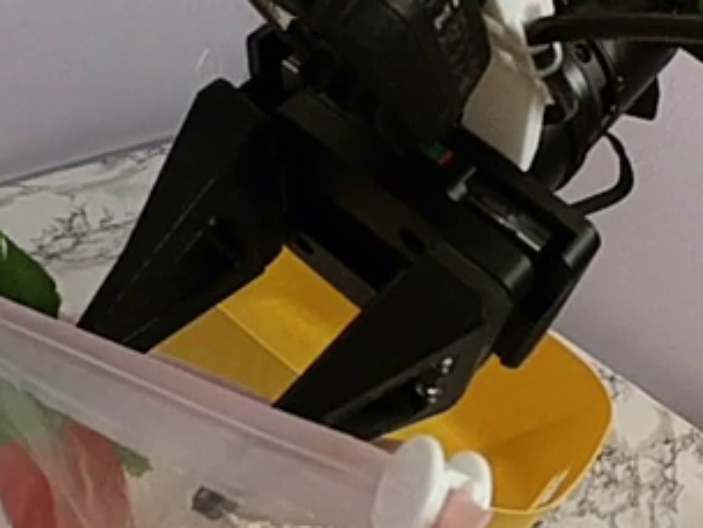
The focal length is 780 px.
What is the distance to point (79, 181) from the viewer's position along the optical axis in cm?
72.4

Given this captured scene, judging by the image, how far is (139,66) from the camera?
30.74 inches

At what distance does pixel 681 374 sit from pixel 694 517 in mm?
205

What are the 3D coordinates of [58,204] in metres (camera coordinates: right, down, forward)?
(-0.267, -0.055, 0.680)

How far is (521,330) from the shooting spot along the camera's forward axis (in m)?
0.19

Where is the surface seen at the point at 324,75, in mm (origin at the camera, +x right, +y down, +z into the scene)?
(-6, -44, 179)

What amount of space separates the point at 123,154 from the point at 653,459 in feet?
2.03

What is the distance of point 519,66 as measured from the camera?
17.3 cm

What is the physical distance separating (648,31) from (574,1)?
0.158ft

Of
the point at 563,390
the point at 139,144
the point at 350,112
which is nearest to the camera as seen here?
the point at 350,112

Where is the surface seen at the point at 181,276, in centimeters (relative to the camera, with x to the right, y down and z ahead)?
(-4.3, 0.3, 19.5)

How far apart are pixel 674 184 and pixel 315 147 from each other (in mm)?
671

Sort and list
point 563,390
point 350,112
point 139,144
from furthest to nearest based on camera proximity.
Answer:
point 139,144 → point 563,390 → point 350,112

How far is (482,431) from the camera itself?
1.965ft

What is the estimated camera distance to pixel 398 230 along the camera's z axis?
176mm

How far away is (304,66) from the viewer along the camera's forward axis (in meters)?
0.18

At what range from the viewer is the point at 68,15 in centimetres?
65.8

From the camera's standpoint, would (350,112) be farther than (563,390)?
No

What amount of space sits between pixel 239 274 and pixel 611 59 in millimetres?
120

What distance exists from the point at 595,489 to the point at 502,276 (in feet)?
1.72

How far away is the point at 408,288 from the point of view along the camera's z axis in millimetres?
163

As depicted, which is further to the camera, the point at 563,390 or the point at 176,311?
the point at 563,390
